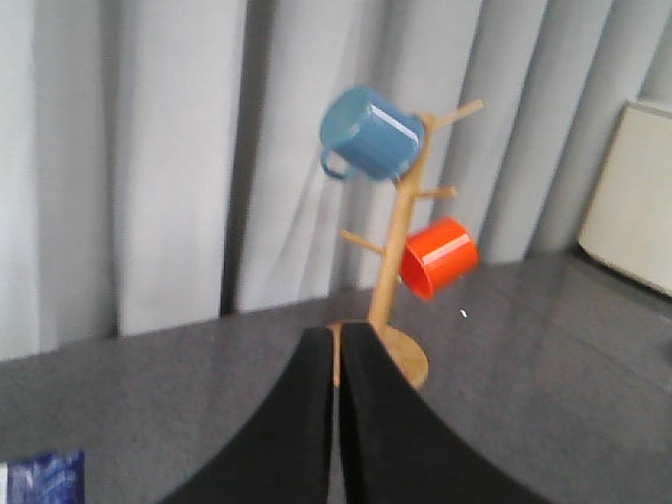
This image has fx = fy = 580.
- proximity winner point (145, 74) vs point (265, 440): Point (265, 440)
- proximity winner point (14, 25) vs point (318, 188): Point (14, 25)
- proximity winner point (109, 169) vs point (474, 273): Point (109, 169)
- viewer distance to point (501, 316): 76.1 centimetres
